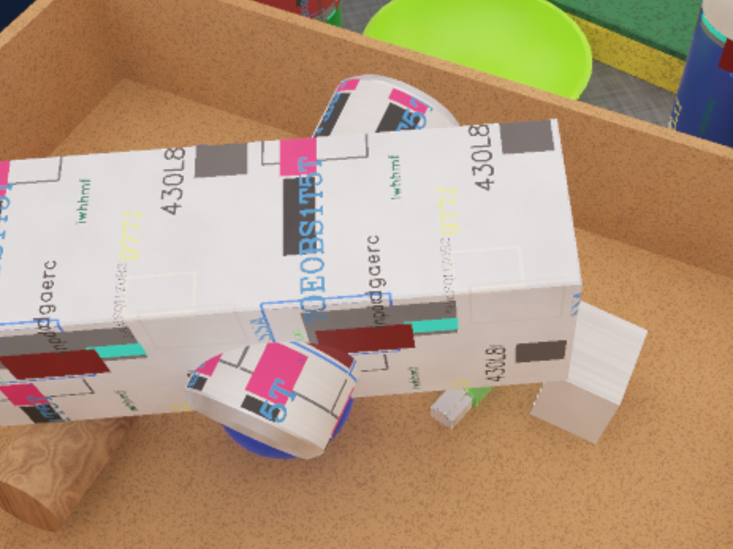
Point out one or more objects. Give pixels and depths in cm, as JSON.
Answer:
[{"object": "box", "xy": [252, 265], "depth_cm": 34.9}, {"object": "block", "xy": [592, 374], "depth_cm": 43.1}, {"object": "cylinder", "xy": [53, 467], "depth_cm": 41.4}]

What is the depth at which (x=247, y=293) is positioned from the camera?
344 mm

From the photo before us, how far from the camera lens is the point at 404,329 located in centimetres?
35.7

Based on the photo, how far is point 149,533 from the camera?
0.429 metres

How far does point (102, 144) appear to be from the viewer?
0.572m

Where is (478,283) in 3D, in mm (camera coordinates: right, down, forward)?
(35, 3, 337)

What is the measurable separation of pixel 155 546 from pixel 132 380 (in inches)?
3.24

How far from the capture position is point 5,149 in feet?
1.750

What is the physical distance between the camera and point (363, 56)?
51.5 cm

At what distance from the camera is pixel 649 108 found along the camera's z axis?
59.3 cm

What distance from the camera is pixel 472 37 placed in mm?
619

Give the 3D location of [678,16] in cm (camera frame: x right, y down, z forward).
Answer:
(17.5, -14.5, 59.8)
